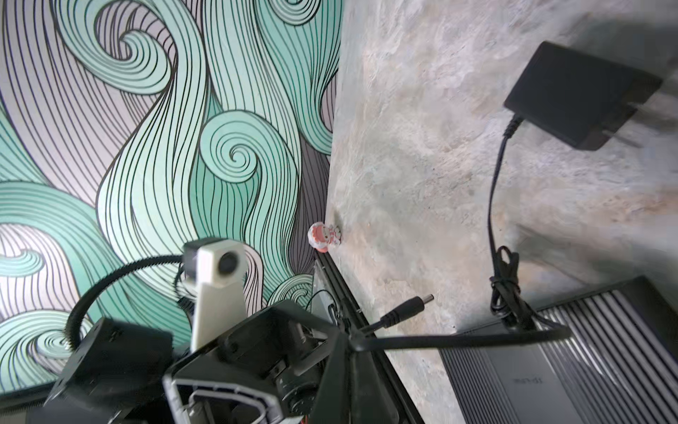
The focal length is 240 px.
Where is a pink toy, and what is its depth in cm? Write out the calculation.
Position in the image: (323, 234)
Endpoints: (307, 232), (339, 243)
Apparent size = sqrt((339 - 307)^2 + (243 - 232)^2) = 34 px
True size ≈ 6.7 cm
Distance from the camera = focal length * true size / apparent size = 240 * 6.7 / 34 = 47.3 cm
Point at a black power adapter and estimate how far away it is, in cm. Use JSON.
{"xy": [577, 94], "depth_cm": 11.7}
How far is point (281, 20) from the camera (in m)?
0.435
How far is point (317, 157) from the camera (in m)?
0.555
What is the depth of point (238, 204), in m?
0.529
